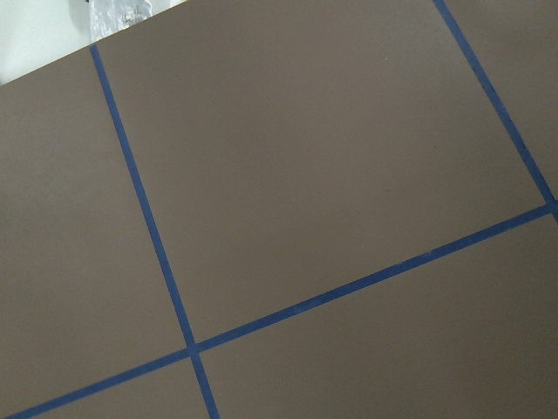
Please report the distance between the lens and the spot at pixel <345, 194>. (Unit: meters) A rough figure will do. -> Roughly 0.44 meters.
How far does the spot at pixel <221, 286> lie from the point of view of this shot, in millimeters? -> Roughly 437 millimeters.
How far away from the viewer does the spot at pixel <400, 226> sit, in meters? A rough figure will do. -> Roughly 0.42 meters.
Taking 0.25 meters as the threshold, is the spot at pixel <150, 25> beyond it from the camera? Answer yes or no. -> Yes.
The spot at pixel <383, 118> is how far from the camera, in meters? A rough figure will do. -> Roughly 0.45 meters.
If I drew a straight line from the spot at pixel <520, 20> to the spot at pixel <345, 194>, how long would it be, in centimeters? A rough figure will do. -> Roughly 27 centimeters.
